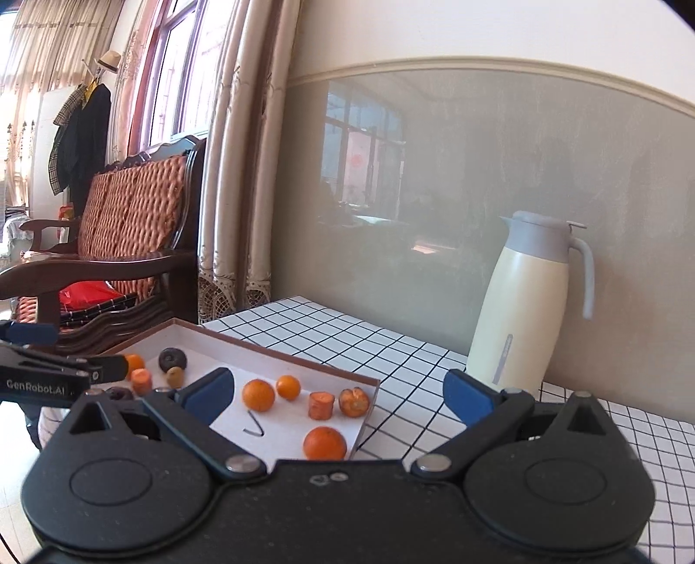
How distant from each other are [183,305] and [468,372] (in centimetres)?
74.6

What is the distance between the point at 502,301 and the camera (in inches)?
16.26

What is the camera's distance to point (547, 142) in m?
0.424

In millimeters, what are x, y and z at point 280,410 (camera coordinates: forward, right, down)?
(367, -71, 138)

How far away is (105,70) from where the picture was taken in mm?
1452

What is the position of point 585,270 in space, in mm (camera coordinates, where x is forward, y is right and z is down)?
(352, 340, -34)

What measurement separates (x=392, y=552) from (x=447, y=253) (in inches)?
22.98

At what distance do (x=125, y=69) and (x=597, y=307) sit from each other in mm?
2461

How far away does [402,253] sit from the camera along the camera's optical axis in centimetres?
62.9

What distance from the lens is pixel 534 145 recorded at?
0.439m

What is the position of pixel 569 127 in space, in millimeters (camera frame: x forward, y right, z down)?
(392, 390, -285)

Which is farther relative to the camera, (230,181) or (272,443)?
(230,181)

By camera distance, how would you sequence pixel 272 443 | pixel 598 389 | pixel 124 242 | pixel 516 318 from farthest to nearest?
pixel 124 242 → pixel 598 389 → pixel 516 318 → pixel 272 443

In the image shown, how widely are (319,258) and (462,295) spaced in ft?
1.108

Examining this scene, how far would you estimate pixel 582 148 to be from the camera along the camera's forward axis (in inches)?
15.25

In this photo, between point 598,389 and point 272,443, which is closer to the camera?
point 272,443

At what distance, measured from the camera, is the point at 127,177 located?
1140 millimetres

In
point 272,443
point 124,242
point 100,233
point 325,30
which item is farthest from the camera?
point 100,233

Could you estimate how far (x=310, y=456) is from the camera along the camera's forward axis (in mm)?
288

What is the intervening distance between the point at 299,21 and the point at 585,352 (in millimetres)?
1045

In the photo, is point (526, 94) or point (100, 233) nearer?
point (526, 94)

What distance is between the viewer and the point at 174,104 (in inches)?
48.91

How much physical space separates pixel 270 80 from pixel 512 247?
63.4cm
